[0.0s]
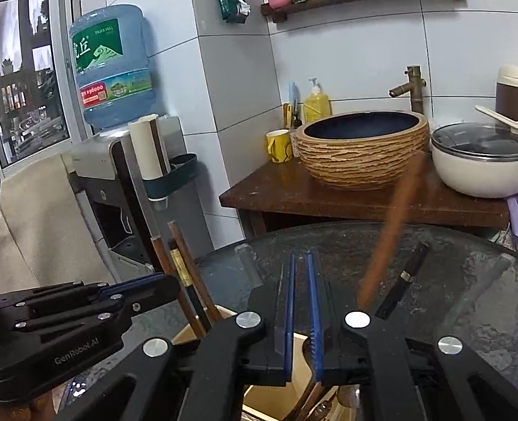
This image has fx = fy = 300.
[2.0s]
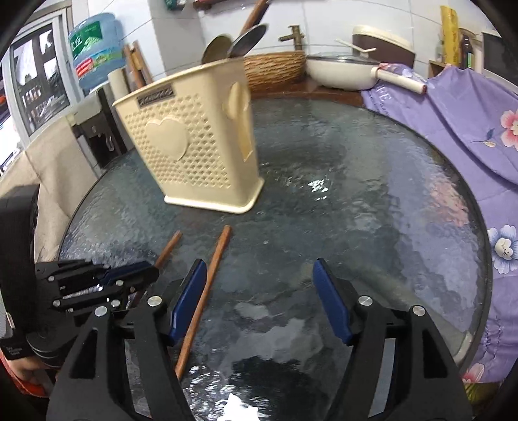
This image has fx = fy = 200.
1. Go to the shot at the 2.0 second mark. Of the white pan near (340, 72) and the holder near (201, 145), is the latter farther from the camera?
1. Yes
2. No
2. No
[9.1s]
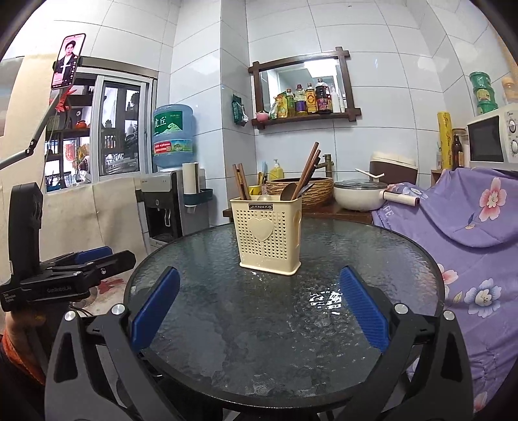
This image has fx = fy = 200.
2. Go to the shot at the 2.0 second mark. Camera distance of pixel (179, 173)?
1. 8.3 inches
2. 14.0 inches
1. 8.3 inches
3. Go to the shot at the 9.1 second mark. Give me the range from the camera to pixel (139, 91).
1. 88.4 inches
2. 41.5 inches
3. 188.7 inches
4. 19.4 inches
2. 41.5 inches
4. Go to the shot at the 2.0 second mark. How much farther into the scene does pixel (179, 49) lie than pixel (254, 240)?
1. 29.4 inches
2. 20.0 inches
2. 20.0 inches
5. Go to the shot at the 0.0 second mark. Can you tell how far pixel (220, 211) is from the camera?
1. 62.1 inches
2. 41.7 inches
2. 41.7 inches
